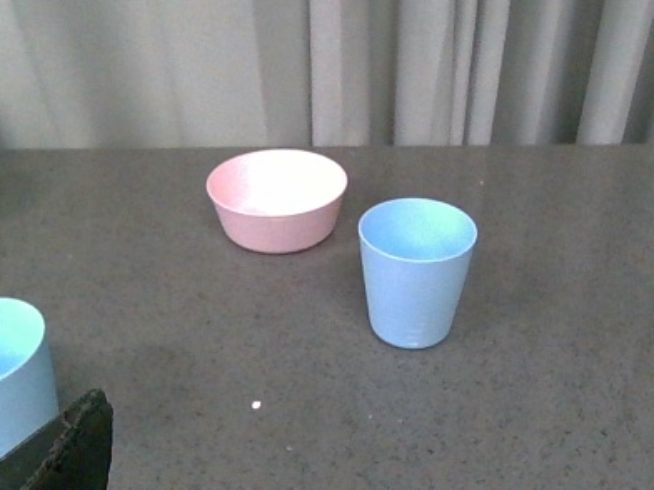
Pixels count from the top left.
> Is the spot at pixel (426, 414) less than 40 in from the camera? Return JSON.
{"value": true}
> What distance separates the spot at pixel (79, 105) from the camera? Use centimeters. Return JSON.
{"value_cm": 72.8}
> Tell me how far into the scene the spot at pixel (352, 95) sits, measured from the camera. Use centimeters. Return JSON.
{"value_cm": 70.9}
